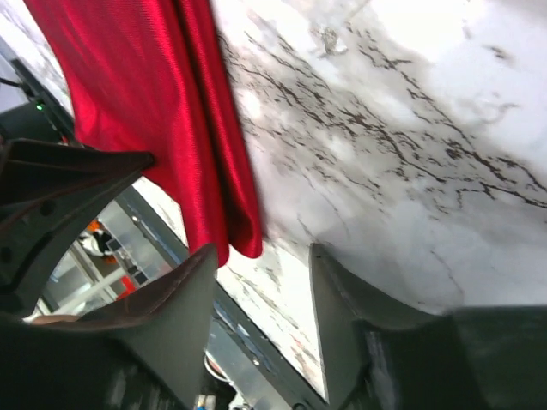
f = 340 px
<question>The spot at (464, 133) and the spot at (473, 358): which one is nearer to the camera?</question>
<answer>The spot at (473, 358)</answer>
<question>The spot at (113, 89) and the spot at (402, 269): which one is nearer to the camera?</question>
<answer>The spot at (402, 269)</answer>
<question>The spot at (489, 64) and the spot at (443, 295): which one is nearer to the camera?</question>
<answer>The spot at (489, 64)</answer>
